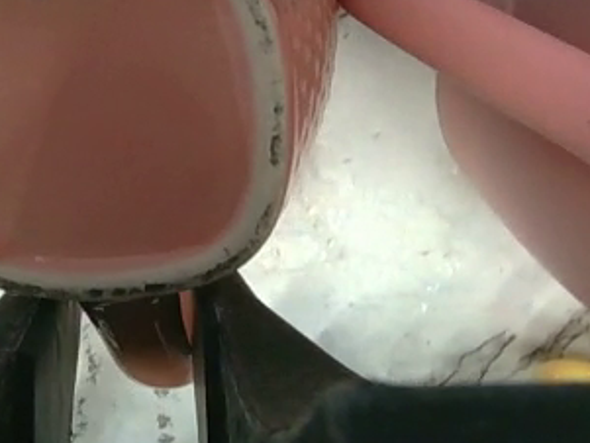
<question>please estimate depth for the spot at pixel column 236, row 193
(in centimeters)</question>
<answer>The camera is 9.9 cm from the spot at pixel column 236, row 193.</answer>
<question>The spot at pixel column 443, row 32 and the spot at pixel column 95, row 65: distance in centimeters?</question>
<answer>I get 6.6 cm.</answer>
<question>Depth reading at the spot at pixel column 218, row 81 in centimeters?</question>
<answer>9.2 cm or so.</answer>
